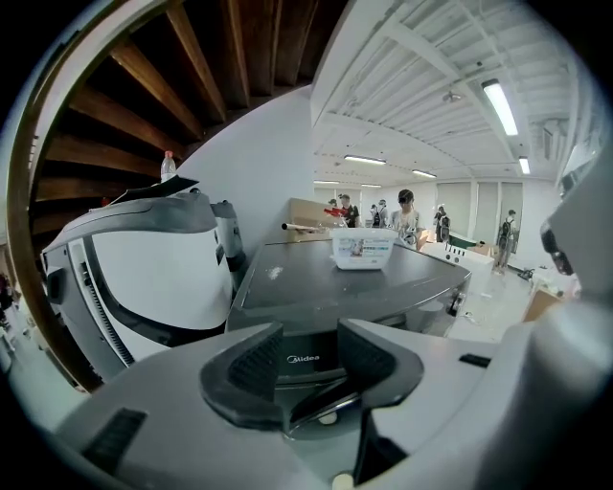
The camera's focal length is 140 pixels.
[INFO] real distance the spot at pixel [266, 345] to the spot at pixel [407, 137]: 142.4 inches
[INFO] range delta the spot at pixel [326, 186] minus the detergent drawer at [308, 365]: 181.5 inches
[INFO] range delta the spot at pixel [352, 292] minus the spot at pixel [300, 329]: 3.2 inches
[INFO] nearest to cam (the spot at pixel [407, 137]|the spot at pixel [266, 345]): The spot at pixel [266, 345]
[INFO] the spot at pixel [424, 174] farther than the spot at pixel [198, 173] by: 101.6 inches
